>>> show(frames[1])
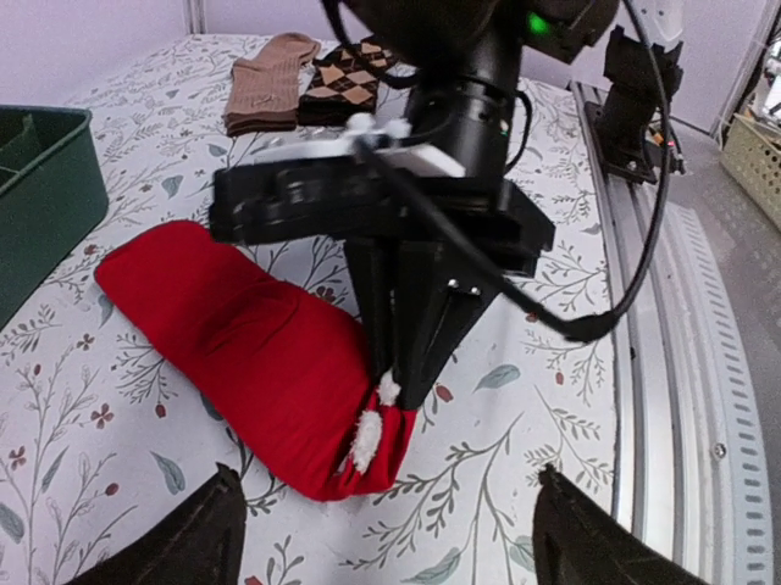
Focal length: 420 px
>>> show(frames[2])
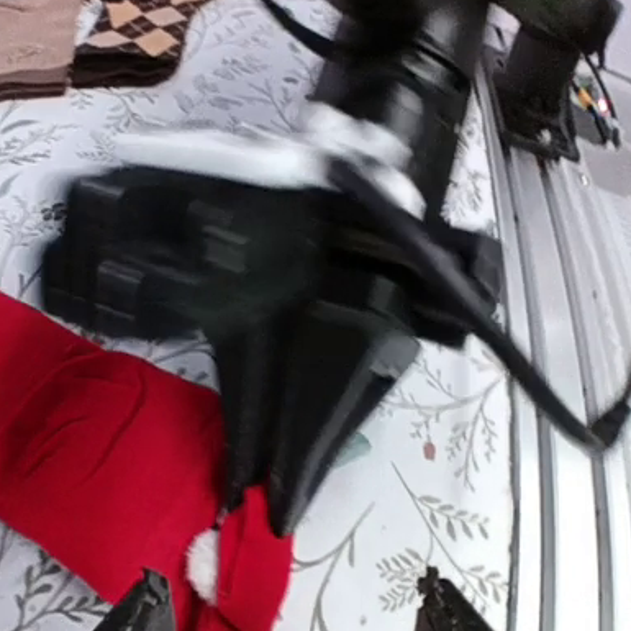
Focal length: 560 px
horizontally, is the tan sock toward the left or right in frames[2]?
left
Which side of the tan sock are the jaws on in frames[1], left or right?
right
